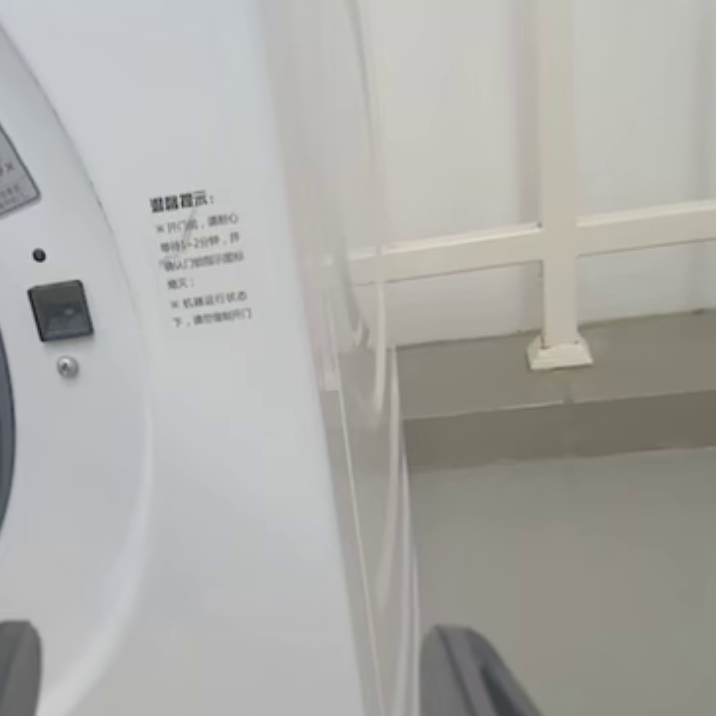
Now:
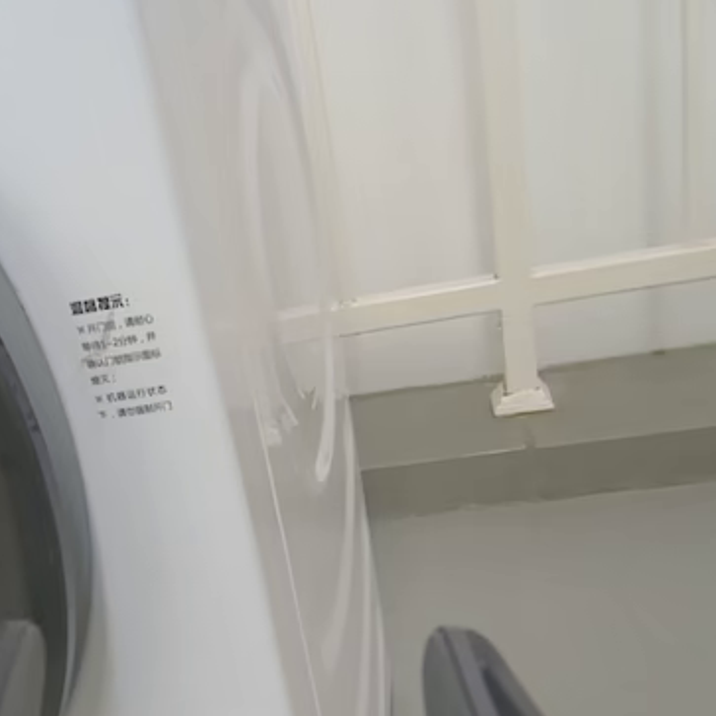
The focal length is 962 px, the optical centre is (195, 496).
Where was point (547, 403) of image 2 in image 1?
[585, 358]
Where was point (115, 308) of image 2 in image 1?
[198, 206]
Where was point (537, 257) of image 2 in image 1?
[581, 208]
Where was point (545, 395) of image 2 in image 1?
[583, 350]
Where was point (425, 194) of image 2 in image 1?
[469, 139]
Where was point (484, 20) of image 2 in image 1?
out of view
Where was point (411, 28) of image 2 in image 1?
out of view
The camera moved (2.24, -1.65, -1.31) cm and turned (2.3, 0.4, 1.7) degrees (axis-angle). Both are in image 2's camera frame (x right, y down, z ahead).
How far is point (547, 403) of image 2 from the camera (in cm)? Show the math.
In image 1: (585, 358)
Lens distortion: small
Without the rotation = (585, 358) rotated by (-2.3, -0.4, -1.7) degrees = (572, 386)
Disparity in x = 572 − 547 = 25 px
Pixels from centre = 572 − 195 = 377 px
Depth = (focal length × move right − pixels from centre × move ahead) / disparity = (962 × 2.24 − 377 × (-1.31)) / 25 = (2154.88 − (-493.87)) / 25 = 2648.75 / 25 = 106.0 cm
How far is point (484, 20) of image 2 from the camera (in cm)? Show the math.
In image 1: out of view, so can't triangulate
Depth by eye ≈ 91.8 cm
